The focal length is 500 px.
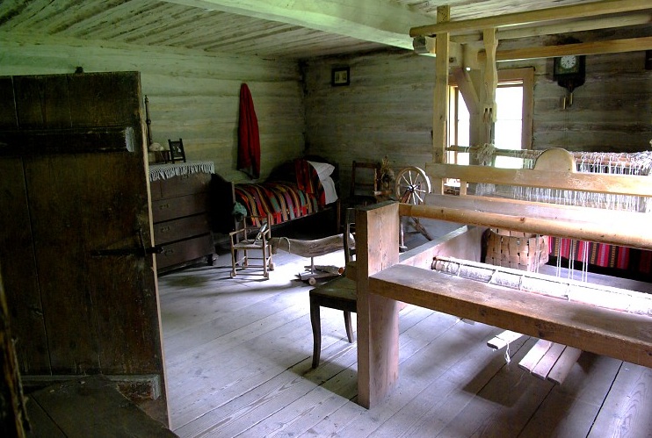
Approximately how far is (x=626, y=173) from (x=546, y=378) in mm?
1184

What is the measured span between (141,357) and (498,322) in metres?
1.43

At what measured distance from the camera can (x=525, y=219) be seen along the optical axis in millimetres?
2293

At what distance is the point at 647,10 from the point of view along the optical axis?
9.36 feet

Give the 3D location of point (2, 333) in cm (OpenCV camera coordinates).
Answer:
(-44, 15, 68)

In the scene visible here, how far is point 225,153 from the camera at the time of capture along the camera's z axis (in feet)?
19.2

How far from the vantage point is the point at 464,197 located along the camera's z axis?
2689 mm

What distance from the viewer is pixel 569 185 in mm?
2430

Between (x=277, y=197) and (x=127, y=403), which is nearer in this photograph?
(x=127, y=403)

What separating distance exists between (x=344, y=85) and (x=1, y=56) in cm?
353

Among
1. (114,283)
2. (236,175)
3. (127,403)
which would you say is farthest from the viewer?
(236,175)

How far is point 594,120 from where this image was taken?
13.7ft

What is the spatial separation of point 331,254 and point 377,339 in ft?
8.97

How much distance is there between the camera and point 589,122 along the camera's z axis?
4195 mm

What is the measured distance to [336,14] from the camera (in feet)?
10.1

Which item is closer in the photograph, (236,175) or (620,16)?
(620,16)

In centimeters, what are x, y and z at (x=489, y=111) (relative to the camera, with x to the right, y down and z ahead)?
(103, -67, 316)

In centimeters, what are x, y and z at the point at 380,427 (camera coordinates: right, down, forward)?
(25, 95, 229)

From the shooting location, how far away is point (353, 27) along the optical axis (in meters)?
3.29

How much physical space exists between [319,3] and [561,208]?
1.78m

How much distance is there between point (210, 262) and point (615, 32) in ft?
13.2

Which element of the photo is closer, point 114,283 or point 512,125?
point 114,283

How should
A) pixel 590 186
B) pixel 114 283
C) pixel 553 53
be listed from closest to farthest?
pixel 114 283
pixel 590 186
pixel 553 53
